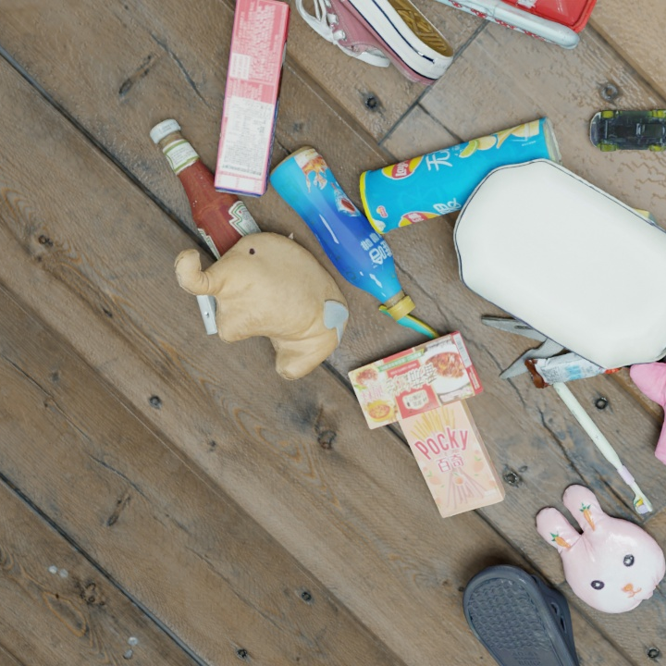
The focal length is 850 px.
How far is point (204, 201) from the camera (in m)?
0.966
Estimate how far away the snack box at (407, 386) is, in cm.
98.3
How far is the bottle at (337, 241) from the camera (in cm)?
96.5
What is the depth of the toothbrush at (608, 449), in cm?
99.1
